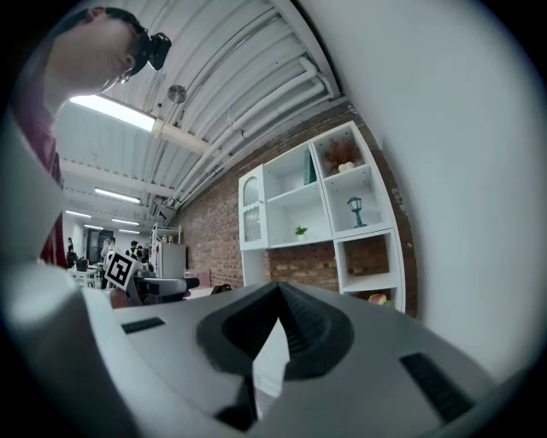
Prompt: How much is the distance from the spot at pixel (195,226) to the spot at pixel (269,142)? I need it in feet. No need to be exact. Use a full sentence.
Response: The distance of the spot at pixel (195,226) from the spot at pixel (269,142) is about 7 feet.

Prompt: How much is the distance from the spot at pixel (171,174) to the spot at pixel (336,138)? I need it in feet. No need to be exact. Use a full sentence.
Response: The distance of the spot at pixel (171,174) from the spot at pixel (336,138) is about 11 feet.

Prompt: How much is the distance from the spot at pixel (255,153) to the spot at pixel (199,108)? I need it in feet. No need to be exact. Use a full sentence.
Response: The distance of the spot at pixel (255,153) from the spot at pixel (199,108) is about 3 feet.

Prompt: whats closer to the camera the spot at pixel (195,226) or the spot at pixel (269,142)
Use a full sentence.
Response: In this photo, of the spot at pixel (195,226) and the spot at pixel (269,142), the one closer to the camera is the spot at pixel (269,142).

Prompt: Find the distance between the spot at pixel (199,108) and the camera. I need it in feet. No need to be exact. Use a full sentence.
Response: Looking through the camera, the spot at pixel (199,108) is about 4 feet away.

